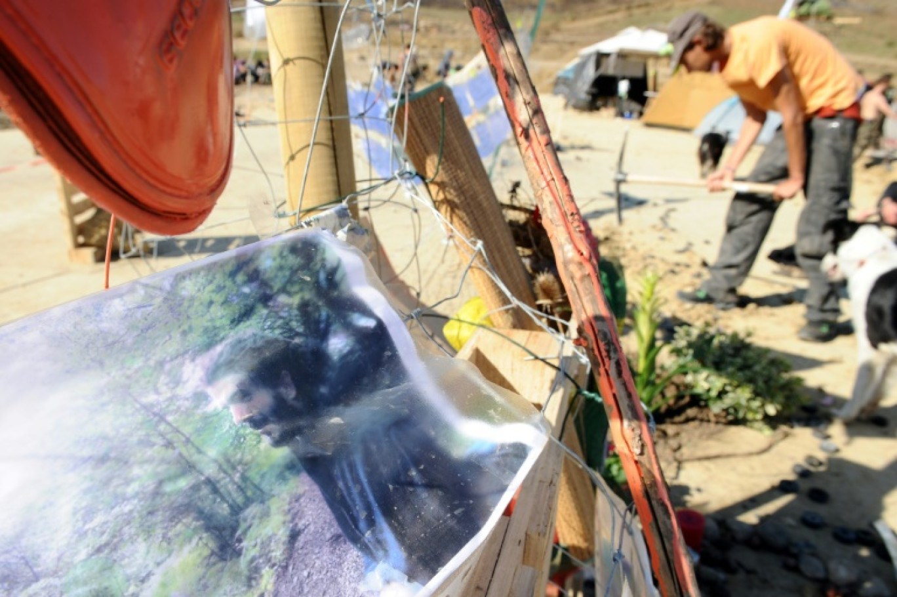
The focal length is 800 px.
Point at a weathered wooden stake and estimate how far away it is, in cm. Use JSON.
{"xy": [465, 199], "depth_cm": 169.7}
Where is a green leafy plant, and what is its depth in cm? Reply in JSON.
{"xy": [708, 367], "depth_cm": 272.8}
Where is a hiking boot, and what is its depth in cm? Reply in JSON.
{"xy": [708, 299], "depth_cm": 354.3}
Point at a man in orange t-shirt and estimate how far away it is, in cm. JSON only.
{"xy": [789, 155], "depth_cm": 303.5}
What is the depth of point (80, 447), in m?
1.104
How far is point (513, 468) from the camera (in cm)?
113.6
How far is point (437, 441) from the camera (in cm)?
114.9
